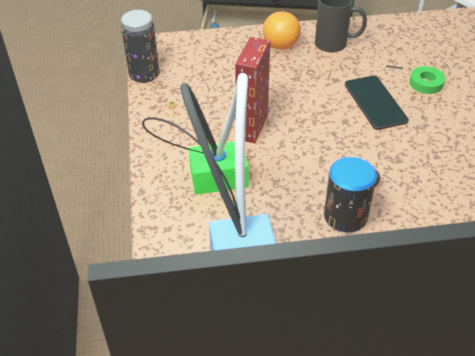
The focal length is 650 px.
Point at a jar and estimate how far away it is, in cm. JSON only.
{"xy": [140, 46], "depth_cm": 127.4}
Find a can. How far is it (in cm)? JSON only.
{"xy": [349, 193], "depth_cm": 99.2}
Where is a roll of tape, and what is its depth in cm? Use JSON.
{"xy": [425, 84], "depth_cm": 130.3}
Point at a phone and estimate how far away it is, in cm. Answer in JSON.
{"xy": [376, 102], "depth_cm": 128.3}
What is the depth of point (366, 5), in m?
3.24
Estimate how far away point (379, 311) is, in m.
0.75
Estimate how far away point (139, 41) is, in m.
1.27
